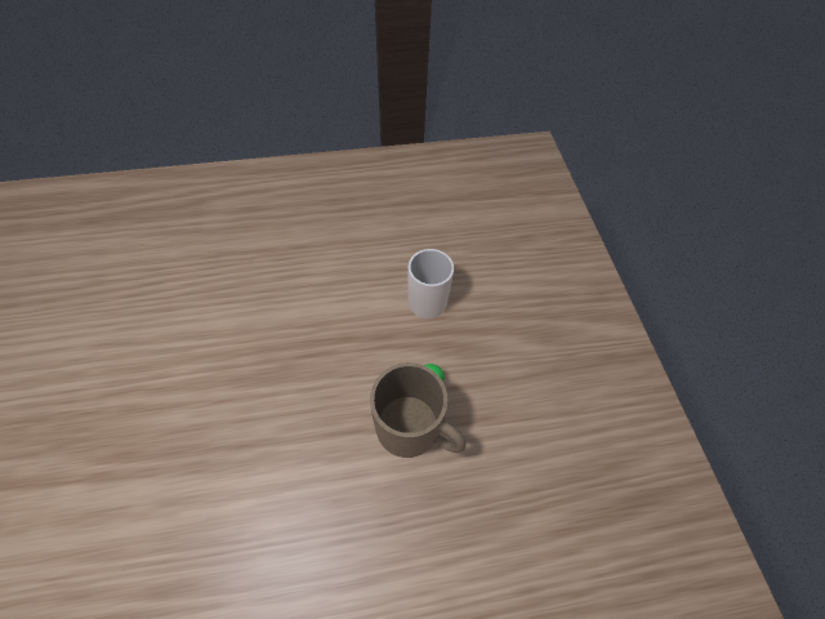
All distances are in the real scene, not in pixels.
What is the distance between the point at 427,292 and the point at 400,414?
around 14.0 cm
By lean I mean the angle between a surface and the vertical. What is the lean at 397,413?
around 90°
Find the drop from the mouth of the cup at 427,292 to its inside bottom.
around 7.1 cm
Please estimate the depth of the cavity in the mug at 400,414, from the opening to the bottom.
around 8.3 cm
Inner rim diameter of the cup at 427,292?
around 4.7 cm
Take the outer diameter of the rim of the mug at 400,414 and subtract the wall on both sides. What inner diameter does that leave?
around 6.5 cm
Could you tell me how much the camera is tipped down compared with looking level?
around 59°
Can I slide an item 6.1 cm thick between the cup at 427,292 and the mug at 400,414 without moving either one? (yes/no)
yes
